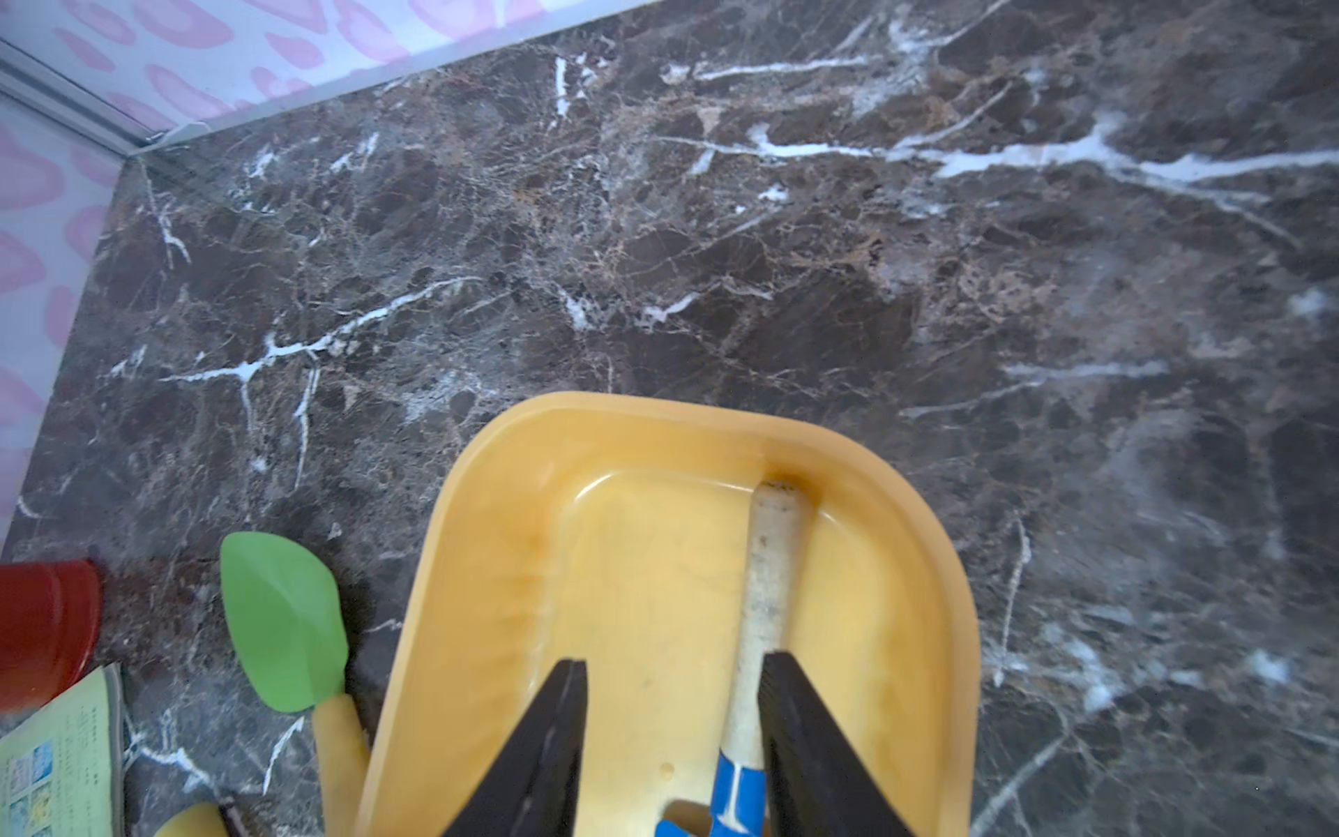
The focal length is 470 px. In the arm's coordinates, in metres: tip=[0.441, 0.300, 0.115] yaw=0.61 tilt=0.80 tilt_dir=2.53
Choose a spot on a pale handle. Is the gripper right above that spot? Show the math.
Pale handle: pixel (772, 564)
Going straight down, the gripper lands at: (739, 635)
Offset right in the image ≈ 0.013 m
Offset up in the image ≈ 0.022 m
Image right, in the arm's axes = (cos(yaw), sin(yaw)) = (cos(0.61), sin(0.61)) = (0.820, 0.573)
Image up, in the arm's axes = (-sin(yaw), cos(yaw)) = (-0.573, 0.820)
Move = offset right × image right + offset up × image up = 0.013 × (0.820, 0.573) + 0.022 × (-0.573, 0.820) = (-0.002, 0.025) m
New position = tip + move = (0.441, 0.300) + (-0.002, 0.025) = (0.439, 0.325) m
Distance to move = √((-0.002)² + 0.025²) = 0.025 m
Lined up (within 0.02 m)? 0.025 ≥ 0.02, so no
